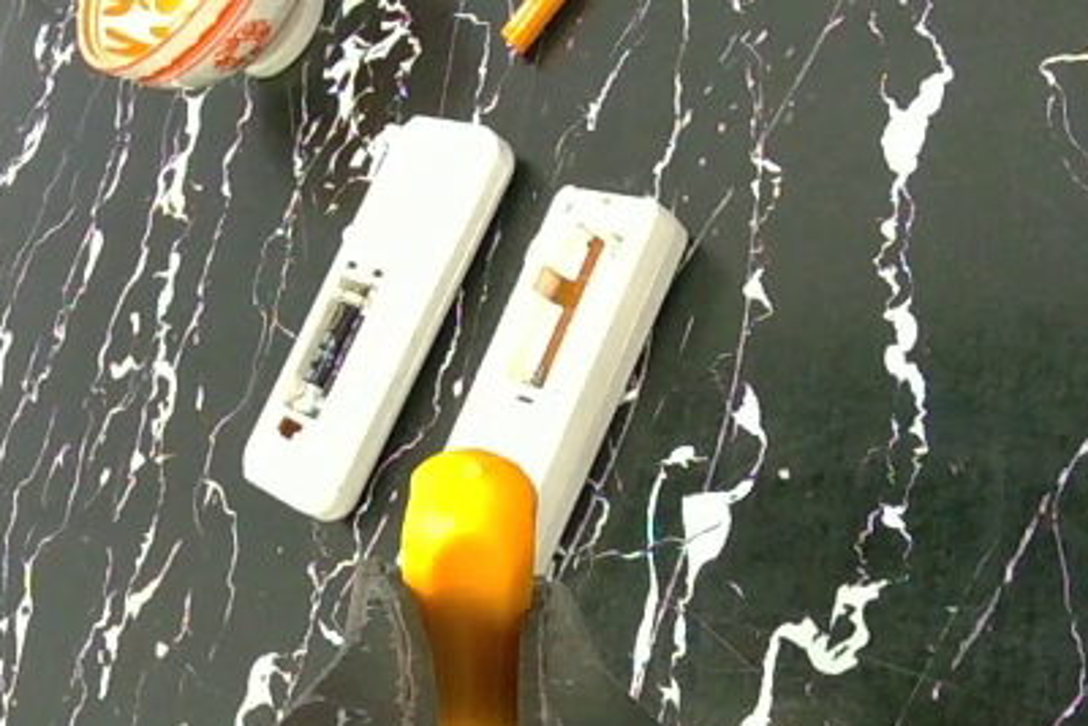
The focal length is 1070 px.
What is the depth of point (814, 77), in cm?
28.0
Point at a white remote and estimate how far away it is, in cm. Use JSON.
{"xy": [409, 240], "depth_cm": 32.9}
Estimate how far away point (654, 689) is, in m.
0.26
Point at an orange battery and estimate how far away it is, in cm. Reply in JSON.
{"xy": [537, 9], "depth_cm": 34.2}
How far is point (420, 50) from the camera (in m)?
0.39
